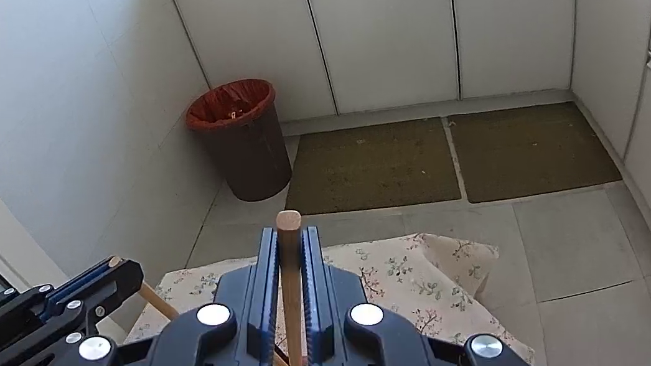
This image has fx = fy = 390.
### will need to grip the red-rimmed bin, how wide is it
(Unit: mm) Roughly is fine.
216

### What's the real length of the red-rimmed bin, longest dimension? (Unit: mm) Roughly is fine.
370

